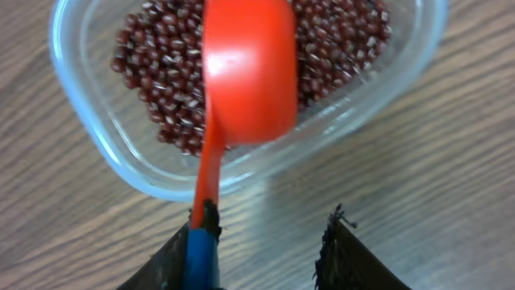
Taken left-right from the claw, the orange scoop at pixel <250, 31> is located 8mm left.
Looking through the wrist camera, the vertical separation between the gripper's forward line and the orange scoop at pixel <250, 31> is 53mm up.
